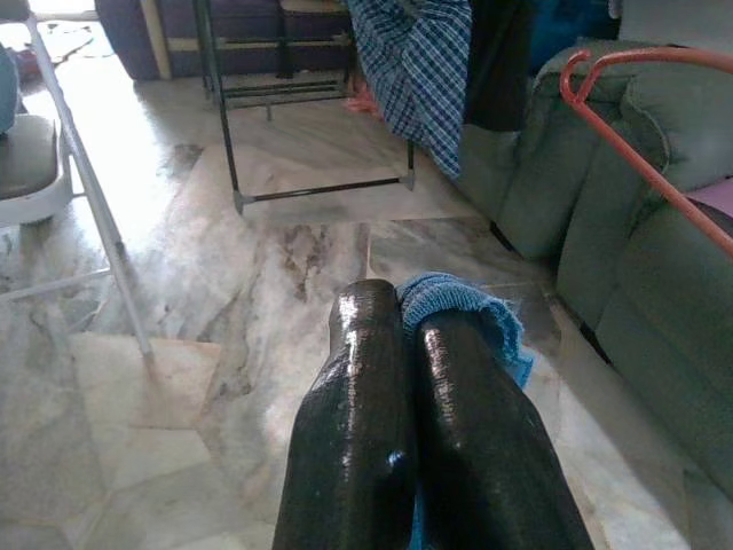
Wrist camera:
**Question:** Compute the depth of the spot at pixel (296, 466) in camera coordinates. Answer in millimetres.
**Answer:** 61mm

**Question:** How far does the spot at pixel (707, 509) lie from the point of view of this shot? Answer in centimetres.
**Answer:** 81.0cm

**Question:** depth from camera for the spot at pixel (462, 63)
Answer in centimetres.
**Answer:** 75.9cm

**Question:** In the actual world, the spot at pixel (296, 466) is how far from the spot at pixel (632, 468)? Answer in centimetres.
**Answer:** 99.0cm

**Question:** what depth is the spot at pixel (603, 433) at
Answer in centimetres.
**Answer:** 89.9cm

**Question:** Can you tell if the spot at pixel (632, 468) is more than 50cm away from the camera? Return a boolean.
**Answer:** true

